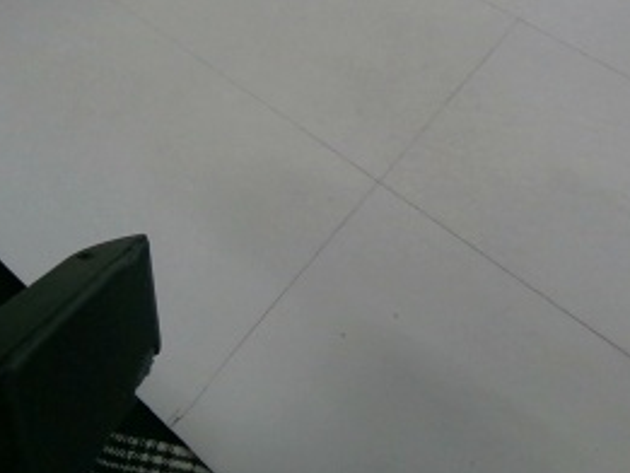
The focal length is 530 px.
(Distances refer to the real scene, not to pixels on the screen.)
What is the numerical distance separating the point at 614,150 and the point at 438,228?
0.072 metres

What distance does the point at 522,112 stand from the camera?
0.194 meters

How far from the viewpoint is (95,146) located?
0.216 m

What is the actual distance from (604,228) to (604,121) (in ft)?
0.141

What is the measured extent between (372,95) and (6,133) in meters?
0.151

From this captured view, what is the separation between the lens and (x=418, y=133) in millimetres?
197

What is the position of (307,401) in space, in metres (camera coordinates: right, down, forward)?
(-0.002, 0.053, 0.170)

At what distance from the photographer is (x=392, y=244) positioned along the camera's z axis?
0.184 metres

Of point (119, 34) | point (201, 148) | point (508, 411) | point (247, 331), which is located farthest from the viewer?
point (119, 34)

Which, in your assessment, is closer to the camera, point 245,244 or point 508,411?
point 508,411

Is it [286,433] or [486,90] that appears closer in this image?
[286,433]

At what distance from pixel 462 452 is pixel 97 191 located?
0.530ft

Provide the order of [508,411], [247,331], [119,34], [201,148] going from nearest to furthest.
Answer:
[508,411] < [247,331] < [201,148] < [119,34]

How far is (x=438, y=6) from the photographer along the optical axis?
216mm

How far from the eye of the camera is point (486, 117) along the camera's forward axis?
7.69 inches

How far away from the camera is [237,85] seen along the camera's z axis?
216mm

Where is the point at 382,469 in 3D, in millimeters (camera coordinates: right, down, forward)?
(21, 72, 160)

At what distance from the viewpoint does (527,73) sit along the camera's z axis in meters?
0.199

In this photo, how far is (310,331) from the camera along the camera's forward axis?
0.178 metres

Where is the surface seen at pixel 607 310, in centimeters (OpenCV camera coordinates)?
(9.6, 2.4, 16.5)

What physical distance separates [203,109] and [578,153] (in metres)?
0.146

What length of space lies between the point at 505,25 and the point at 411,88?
1.92 inches
